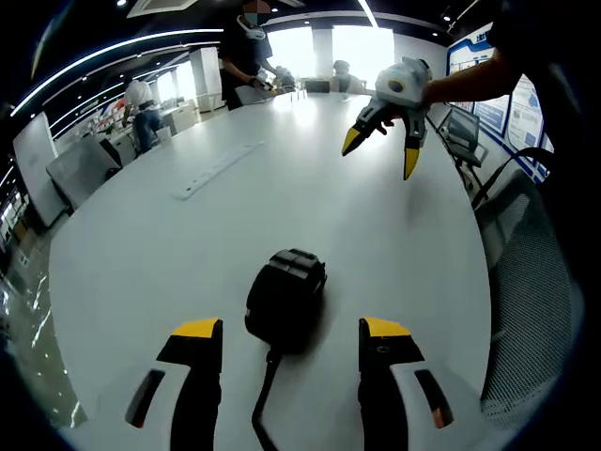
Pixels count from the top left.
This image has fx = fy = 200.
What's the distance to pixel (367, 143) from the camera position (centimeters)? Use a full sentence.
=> The range from the camera to pixel (367, 143) is 52.5 centimeters.
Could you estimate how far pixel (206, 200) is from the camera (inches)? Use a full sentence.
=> The estimated depth of pixel (206, 200) from the camera is 13.9 inches.
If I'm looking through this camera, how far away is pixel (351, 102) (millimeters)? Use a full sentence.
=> Pixel (351, 102) sits 1057 millimeters from the camera.
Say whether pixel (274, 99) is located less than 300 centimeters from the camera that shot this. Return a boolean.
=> True
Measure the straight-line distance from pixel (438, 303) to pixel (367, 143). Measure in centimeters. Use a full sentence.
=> Pixel (438, 303) and pixel (367, 143) sit about 48.2 centimeters from each other.
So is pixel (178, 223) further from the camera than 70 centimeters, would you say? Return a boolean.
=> False
